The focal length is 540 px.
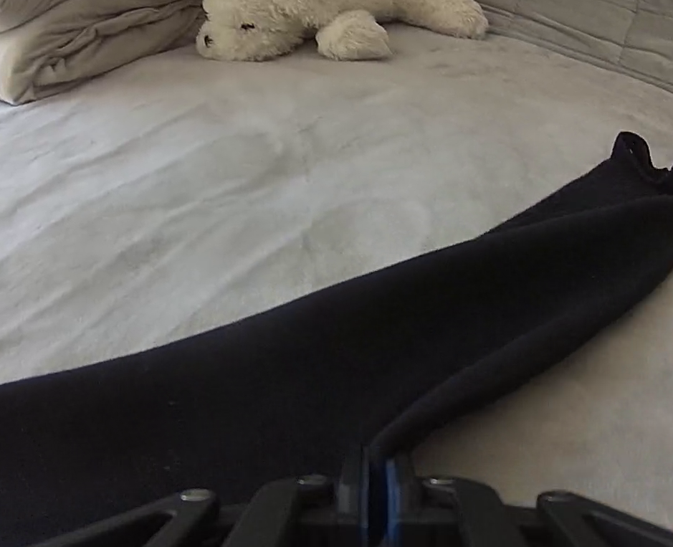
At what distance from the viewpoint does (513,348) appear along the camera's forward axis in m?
0.186

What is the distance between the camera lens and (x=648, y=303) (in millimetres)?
227

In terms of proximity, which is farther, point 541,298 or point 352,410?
point 541,298

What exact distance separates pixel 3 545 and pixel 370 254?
0.202m

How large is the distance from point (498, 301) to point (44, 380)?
0.175 m

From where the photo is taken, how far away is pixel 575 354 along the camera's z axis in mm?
200

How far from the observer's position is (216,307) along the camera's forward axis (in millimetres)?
231

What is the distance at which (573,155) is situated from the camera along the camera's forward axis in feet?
1.187

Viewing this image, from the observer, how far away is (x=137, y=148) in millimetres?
363

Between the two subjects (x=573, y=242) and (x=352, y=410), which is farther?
(x=573, y=242)

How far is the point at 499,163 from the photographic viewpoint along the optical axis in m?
0.345

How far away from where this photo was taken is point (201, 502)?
8.9 cm

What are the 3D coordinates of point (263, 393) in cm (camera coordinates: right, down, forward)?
(-2.5, 4.0, 17.4)

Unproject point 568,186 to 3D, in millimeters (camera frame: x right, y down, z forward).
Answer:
(143, -57, 310)

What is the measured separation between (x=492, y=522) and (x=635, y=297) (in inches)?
7.17

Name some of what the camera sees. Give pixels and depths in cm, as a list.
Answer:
- grey bed (166, 197): 30.8 cm
- white plush dog (324, 7): 51.6 cm
- black garment (252, 369): 17.8 cm

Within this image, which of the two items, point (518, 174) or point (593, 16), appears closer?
point (518, 174)

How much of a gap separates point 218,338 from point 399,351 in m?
0.064
